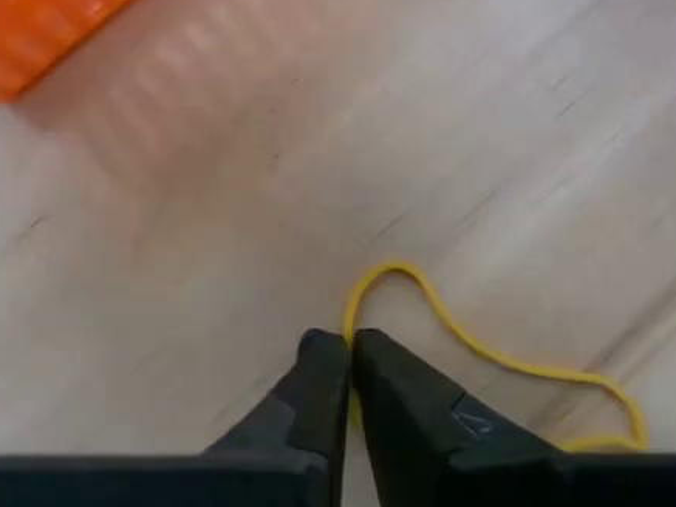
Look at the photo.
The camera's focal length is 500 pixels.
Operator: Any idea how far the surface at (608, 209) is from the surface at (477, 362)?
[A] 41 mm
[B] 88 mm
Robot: A
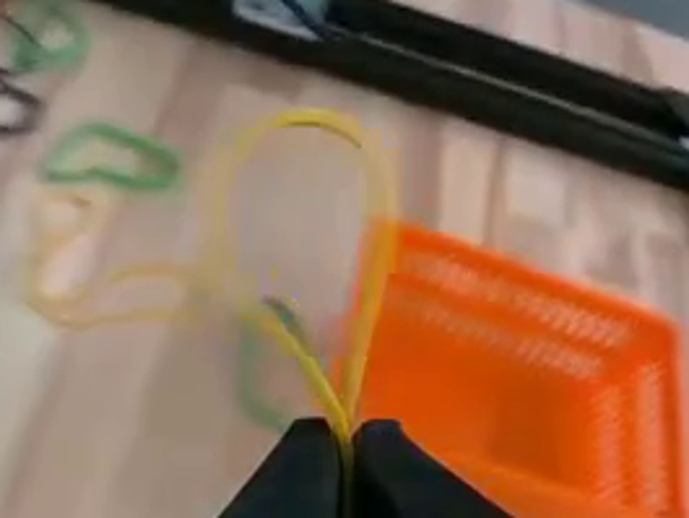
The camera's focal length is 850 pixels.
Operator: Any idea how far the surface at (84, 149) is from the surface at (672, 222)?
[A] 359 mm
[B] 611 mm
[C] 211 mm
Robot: A
